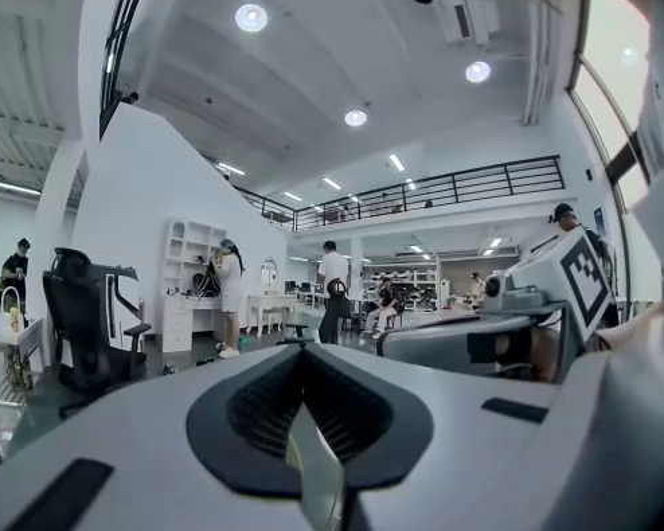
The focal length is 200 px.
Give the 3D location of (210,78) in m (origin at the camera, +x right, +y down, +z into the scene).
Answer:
(-2.837, -4.614, 3.191)

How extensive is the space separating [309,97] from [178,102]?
3.75 meters

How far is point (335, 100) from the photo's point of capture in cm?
447.2

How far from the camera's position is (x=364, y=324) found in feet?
14.74

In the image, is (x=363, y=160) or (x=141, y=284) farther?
(x=363, y=160)

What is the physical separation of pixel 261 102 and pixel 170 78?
256.2 cm

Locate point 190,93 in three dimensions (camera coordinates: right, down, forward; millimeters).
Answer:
(-3593, -4550, 3402)

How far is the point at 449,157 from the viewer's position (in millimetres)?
5348

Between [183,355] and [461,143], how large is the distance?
7601mm

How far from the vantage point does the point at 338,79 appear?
3.87m

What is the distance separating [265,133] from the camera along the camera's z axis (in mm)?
5504

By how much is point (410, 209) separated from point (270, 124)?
484.1 cm

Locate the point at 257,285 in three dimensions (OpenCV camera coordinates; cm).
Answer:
(-143.8, 40.8, 374.1)

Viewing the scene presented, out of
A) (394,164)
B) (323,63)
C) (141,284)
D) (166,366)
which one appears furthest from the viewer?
(394,164)

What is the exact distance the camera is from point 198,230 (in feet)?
8.86

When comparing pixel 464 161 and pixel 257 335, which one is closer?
pixel 257 335

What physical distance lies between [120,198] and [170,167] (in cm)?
90.8

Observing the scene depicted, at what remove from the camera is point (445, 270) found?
25.653 feet

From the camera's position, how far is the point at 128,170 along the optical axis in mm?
1774

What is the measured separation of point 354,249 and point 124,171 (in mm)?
5156

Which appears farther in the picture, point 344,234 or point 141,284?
point 344,234

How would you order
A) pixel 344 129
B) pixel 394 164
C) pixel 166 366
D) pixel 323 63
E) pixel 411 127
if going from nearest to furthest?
pixel 166 366, pixel 323 63, pixel 411 127, pixel 344 129, pixel 394 164

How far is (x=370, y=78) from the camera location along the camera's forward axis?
3.81 m
